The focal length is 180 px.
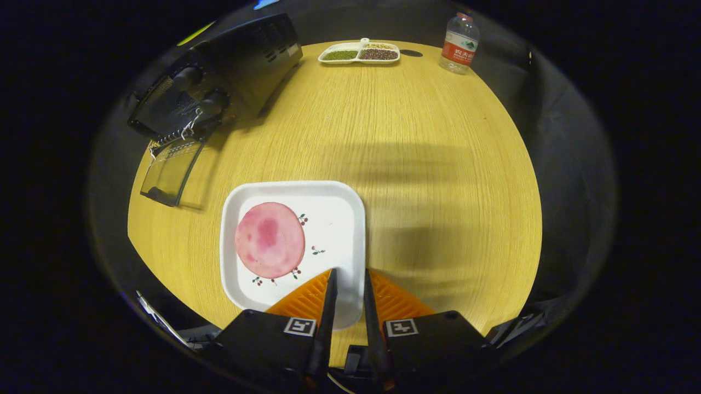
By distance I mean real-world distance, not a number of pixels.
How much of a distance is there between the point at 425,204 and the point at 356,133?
0.112m

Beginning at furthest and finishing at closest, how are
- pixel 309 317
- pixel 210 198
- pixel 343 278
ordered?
pixel 210 198, pixel 343 278, pixel 309 317

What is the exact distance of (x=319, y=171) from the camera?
0.170m

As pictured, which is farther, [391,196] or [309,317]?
[391,196]

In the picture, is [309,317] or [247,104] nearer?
[309,317]

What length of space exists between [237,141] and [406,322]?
0.972ft

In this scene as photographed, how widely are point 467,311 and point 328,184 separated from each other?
0.205m

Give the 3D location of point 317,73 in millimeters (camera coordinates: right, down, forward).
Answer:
(-74, -280, 245)

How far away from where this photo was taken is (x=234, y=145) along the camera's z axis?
20.1 centimetres

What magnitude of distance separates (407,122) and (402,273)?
7.18 inches

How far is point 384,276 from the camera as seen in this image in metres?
0.138

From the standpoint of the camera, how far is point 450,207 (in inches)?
5.79

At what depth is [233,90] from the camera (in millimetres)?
128

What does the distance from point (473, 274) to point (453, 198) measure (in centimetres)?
8.9

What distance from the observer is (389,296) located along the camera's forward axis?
0.326ft

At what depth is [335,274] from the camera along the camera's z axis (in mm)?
135

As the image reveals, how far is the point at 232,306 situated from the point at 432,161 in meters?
0.308

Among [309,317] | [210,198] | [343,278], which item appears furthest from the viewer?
[210,198]

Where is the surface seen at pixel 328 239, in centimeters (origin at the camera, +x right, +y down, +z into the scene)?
(-2.4, 4.0, 15.2)

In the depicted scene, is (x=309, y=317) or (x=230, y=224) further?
(x=230, y=224)

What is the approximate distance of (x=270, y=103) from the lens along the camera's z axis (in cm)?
22.5

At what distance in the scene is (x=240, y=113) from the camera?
17.9 centimetres

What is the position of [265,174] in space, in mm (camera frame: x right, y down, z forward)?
(-99, -33, 174)
